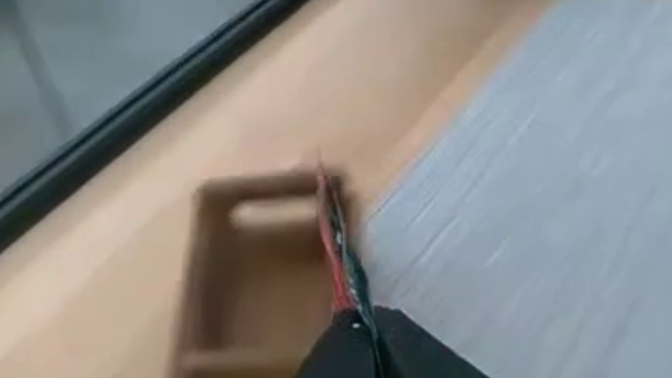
The spot at pixel x=536, y=289 and the spot at pixel x=257, y=122: distance? Use mm. No need to be exact. Use a full sentence.

distance from the spot at pixel x=536, y=289 to the spot at pixel x=257, y=122 is roughly 211 millimetres

I'd like the distance from the camera to the spot at pixel x=103, y=0. Use mm. No need to be exact. Use a full sentence.

From where the picture was taken, the spot at pixel x=103, y=0 is about 2546 millimetres away.

Please report the distance between the lens and the spot at pixel x=536, y=126. Use mm. No need to be exact. Use a full sentence.

Judging by eye, the spot at pixel x=536, y=126 is 378 millimetres from the camera.

Estimate the distance from the camera to the spot at pixel x=425, y=116. Use mm. No need to be exact. Use a full sentence.

From the lens, the spot at pixel x=425, y=116 is about 397 millimetres away.

Say the depth of the spot at pixel x=257, y=122. Use mm. No need to be exact. Use a full sentence.

The spot at pixel x=257, y=122 is at a depth of 410 millimetres.

Of the spot at pixel x=365, y=238 and the spot at pixel x=300, y=100, which has the smaller depth? Use a full sentence.

When the spot at pixel x=365, y=238 and the spot at pixel x=300, y=100 are compared by distance to the camera, the closer is the spot at pixel x=365, y=238.

Guess how far the spot at pixel x=536, y=289 is from the lens. Use mm. No need to be exact. Use a full sentence.

The camera is separated from the spot at pixel x=536, y=289 by 292 millimetres.

How far is the spot at pixel x=103, y=0 to the spot at pixel x=365, y=238? Use mm. No need to be exact. Use a full sentence.

Between the spot at pixel x=103, y=0 and the spot at pixel x=365, y=238, the distance is 2568 millimetres.

